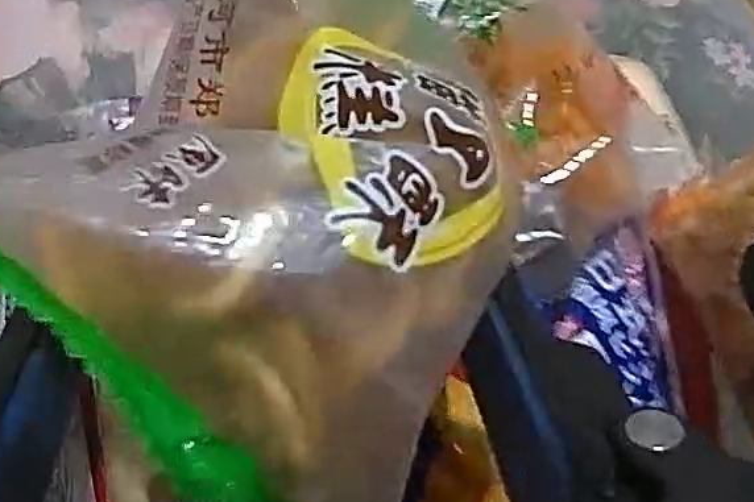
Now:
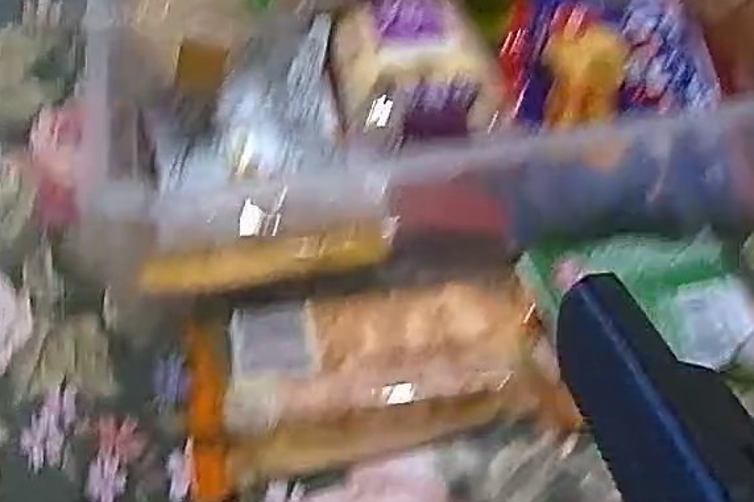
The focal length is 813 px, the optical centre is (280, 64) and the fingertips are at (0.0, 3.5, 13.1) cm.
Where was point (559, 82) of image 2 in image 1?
[455, 449]
